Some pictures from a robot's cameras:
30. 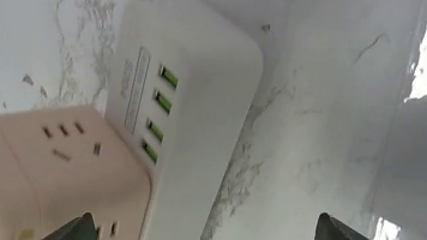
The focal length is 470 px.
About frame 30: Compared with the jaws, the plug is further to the left in the image.
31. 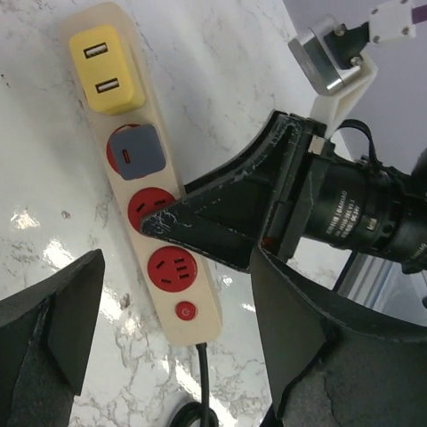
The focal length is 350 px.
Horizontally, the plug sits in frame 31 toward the left.
